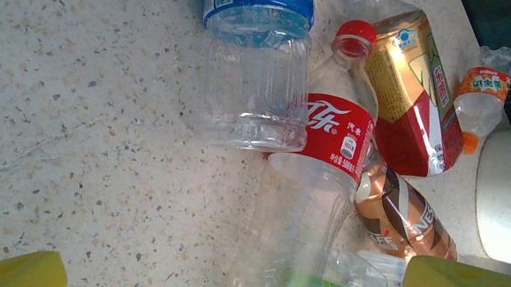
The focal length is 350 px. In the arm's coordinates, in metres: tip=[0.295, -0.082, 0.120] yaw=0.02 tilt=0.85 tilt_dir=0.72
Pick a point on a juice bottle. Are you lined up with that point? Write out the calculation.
Juice bottle: at (410, 84)
Spot straight below the gripper: (97, 217)
Offset right in the image ≈ 0.227 m
Offset up in the image ≈ 0.090 m
Image right, in the arm's axes = (cos(yaw), sin(yaw)) = (cos(0.02), sin(0.02)) = (1.000, 0.020)
Image up, in the arm's axes = (-sin(yaw), cos(yaw)) = (-0.020, 1.000)
Move = offset right × image right + offset up × image up = 0.227 × (1.000, 0.020) + 0.090 × (-0.020, 1.000) = (0.225, 0.095) m
Goal = tip + move = (0.295, -0.082) + (0.225, 0.095) = (0.520, 0.013) m
Length of the move = √(0.225² + 0.095²) = 0.244 m
Lined up (within 0.02 m)? 0.244 ≥ 0.02, so no
